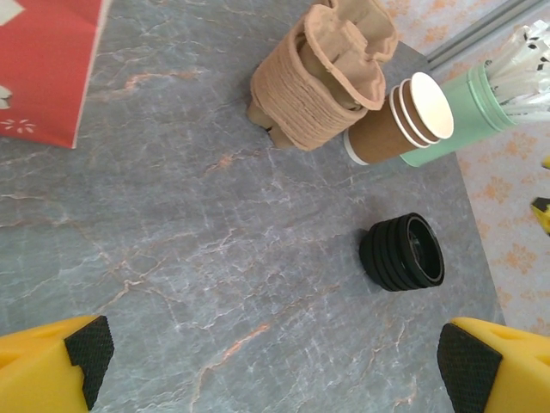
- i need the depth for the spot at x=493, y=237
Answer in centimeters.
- 69.6 centimeters
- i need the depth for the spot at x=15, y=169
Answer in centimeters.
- 23.9 centimeters
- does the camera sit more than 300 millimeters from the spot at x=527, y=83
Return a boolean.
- true
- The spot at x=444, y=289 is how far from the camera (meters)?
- 0.527 meters
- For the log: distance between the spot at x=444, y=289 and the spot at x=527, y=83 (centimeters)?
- 30.6 centimeters
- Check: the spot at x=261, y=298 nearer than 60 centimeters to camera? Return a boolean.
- true
